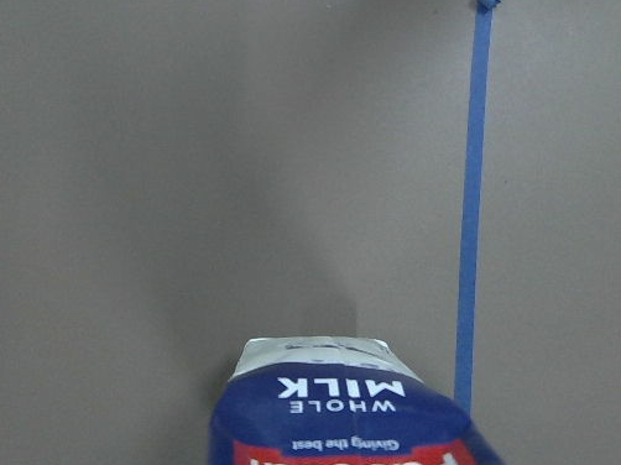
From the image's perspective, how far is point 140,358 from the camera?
1.071ft

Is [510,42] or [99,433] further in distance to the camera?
[510,42]

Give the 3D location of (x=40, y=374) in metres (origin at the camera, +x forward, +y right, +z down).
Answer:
(0.322, -0.151, 0.079)

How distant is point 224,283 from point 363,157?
110 millimetres

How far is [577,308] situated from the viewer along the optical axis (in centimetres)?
34.5

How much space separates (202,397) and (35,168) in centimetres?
16.2

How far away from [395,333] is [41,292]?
20.3cm

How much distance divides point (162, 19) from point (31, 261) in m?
0.161

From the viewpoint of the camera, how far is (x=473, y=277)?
0.342 meters

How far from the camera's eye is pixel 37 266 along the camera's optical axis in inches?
12.84

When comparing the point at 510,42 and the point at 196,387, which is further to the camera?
the point at 510,42

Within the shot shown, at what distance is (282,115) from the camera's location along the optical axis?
1.120 ft

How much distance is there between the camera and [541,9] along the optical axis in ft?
1.170

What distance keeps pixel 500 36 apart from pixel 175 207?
0.736 ft

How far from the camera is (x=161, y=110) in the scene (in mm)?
337

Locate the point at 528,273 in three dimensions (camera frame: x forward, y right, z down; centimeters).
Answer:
(34.5, 13.0, 2.5)

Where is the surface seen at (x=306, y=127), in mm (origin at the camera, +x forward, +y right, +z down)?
(342, -3, -63)

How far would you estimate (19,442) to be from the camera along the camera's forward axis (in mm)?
319

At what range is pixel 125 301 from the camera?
0.328 meters

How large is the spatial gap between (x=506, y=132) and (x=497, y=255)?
7.5 cm

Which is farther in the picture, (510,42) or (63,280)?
(510,42)
